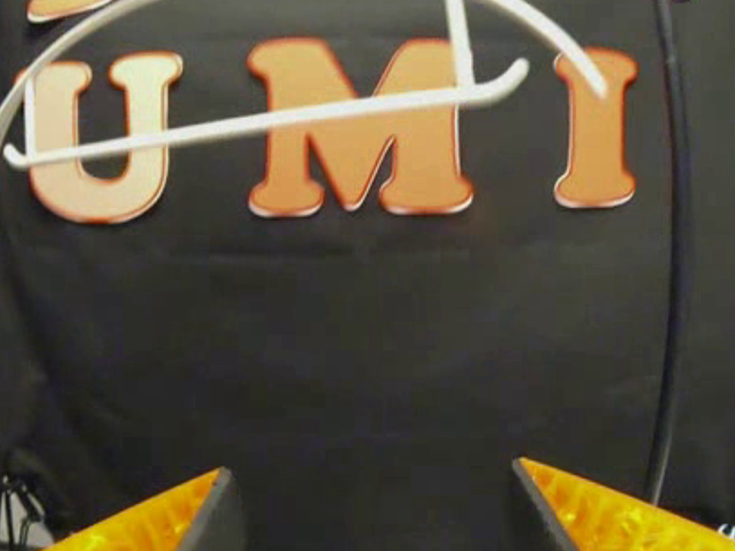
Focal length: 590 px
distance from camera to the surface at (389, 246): 965mm
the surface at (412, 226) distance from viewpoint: 961mm
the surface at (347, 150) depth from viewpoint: 943mm
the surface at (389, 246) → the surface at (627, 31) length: 648mm
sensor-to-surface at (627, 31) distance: 921mm
